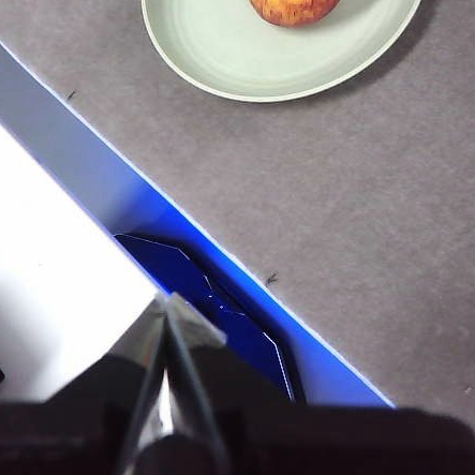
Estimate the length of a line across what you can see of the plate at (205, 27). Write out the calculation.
Physical size ≈ 17.5 cm
Opposite edges: (148, 31), (401, 31)
Size in pixels = 401 − 148 = 253 px
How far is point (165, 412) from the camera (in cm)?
27.5
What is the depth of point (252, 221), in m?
0.34
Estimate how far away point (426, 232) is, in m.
0.30
